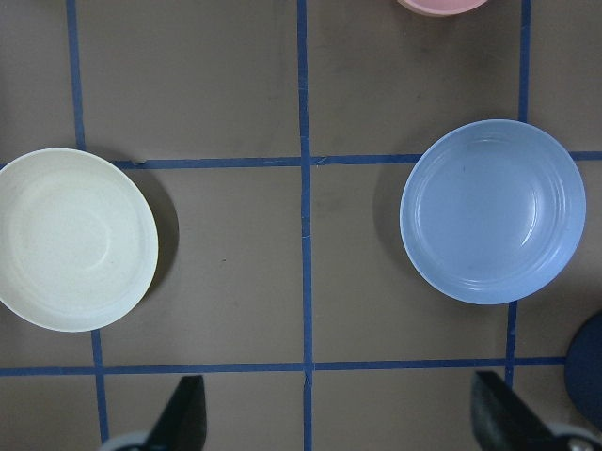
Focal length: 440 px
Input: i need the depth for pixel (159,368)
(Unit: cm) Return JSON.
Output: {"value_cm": 51.8}
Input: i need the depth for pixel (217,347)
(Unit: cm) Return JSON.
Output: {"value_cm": 51.4}
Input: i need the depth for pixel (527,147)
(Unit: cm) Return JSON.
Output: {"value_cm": 46.9}
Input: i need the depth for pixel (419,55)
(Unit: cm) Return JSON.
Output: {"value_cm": 47.1}
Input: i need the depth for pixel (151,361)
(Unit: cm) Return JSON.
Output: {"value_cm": 51.6}
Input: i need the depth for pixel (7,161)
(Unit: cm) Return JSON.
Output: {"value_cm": 48.5}
